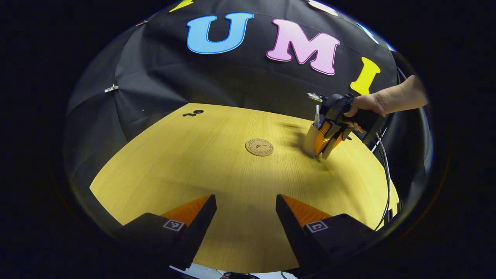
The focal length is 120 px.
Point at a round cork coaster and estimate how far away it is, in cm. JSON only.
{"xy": [259, 146], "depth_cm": 38.6}
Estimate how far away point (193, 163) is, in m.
0.29
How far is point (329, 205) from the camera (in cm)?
20.7
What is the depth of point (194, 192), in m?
0.22
